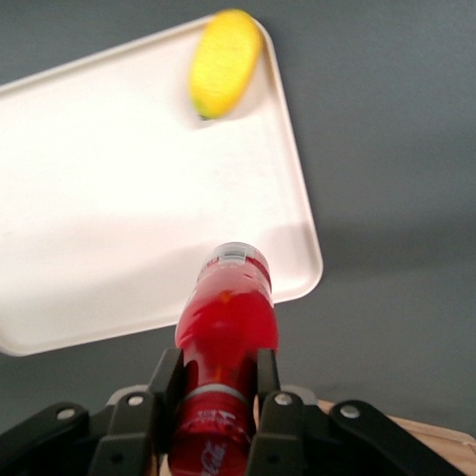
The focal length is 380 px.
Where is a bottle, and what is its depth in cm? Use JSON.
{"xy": [225, 321], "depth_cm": 17.3}
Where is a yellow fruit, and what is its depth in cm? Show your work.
Position in the image: (223, 60)
Edge pixels: (193, 51), (251, 77)
Size in pixels = √((251 − 193)² + (77 − 51)²) = 64 px
Physical size ≈ 4.8 cm
Distance from the camera = focal length × physical size / size in pixels = 380 × 4.8 / 64 = 28.5 cm
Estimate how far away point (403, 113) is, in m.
0.339
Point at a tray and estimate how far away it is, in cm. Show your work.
Position in the image: (84, 188)
Edge pixels: (79, 60), (141, 332)
Size in pixels = √((141 − 79)² + (332 − 60)²) = 279 px
Physical size ≈ 28.0 cm
Distance from the camera = focal length × physical size / size in pixels = 380 × 28.0 / 279 = 38.1 cm
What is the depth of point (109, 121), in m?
0.356
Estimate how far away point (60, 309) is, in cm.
42.6
